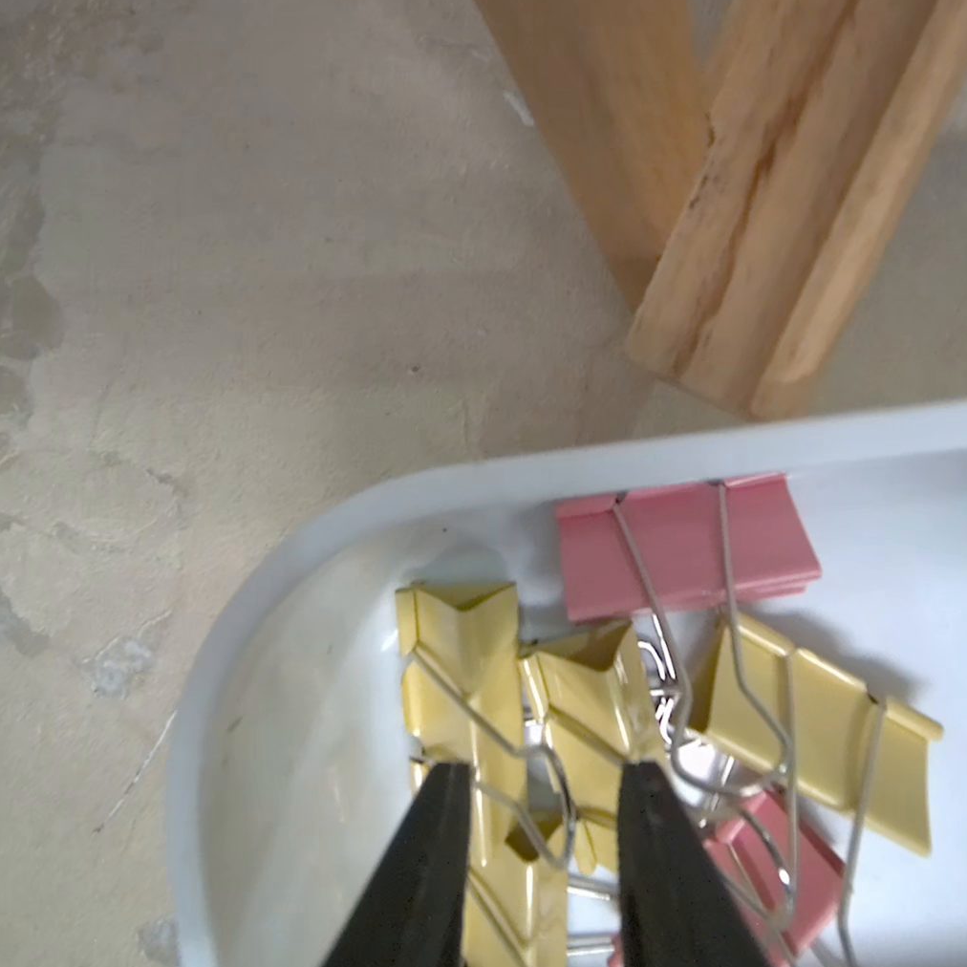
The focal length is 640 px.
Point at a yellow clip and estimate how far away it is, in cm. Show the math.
Position in the image: (582, 675)
Edges: (560, 758), (658, 734)
Size in the image = √((658 - 560)² + (758 - 734)²) = 101 px
True size ≈ 2.2 cm
Distance from the camera = focal length · true size / size in the image = 640 · 2.2 / 101 = 13.9 cm
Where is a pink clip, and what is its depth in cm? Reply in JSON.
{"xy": [671, 515], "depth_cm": 13.6}
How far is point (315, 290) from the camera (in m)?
0.147
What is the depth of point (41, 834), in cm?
16.2
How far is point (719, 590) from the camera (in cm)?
13.2
